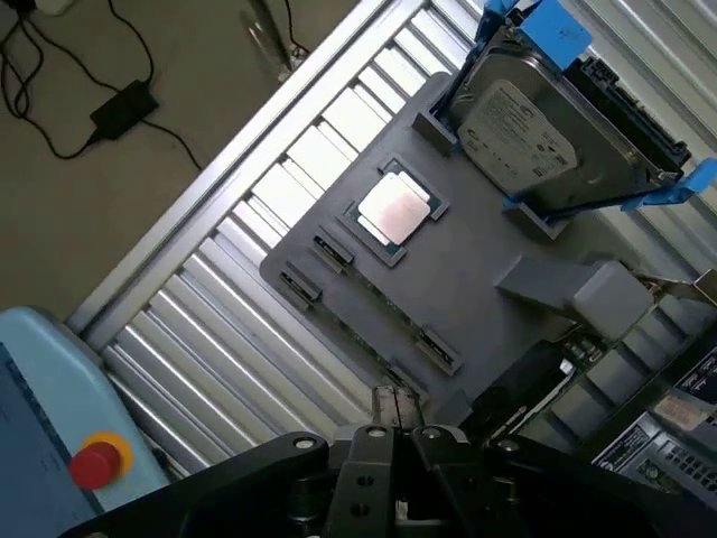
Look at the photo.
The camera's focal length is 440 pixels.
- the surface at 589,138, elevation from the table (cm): 14.5
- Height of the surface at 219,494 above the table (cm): 26.6
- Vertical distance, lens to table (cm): 34.6
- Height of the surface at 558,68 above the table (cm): 16.3
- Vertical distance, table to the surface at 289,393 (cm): 0.0
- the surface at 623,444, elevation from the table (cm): 2.1
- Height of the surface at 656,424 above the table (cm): 2.2
